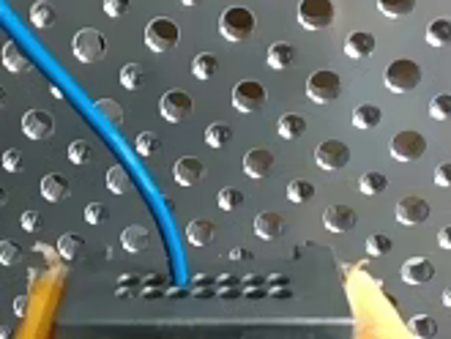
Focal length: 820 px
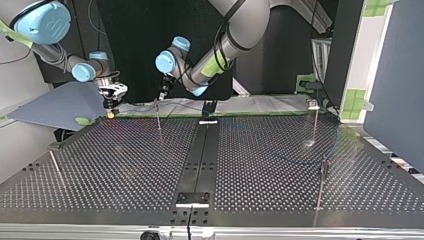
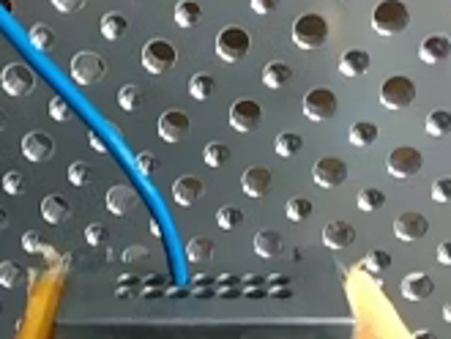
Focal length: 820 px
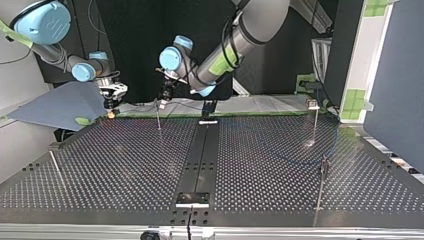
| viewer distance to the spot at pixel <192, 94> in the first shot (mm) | 224 |
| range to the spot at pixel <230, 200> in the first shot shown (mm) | 240 |
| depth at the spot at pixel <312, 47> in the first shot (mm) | 216 |
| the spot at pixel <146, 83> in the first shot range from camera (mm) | 223 |
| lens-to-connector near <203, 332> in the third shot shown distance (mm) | 114 |
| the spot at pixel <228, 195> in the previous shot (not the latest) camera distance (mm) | 236 |
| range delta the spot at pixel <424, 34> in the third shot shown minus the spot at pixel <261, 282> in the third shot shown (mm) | 90 |
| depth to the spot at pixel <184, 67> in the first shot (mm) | 221 |
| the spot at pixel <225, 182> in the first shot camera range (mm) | 235 |
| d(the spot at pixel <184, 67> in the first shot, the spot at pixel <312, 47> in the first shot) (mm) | 34 |
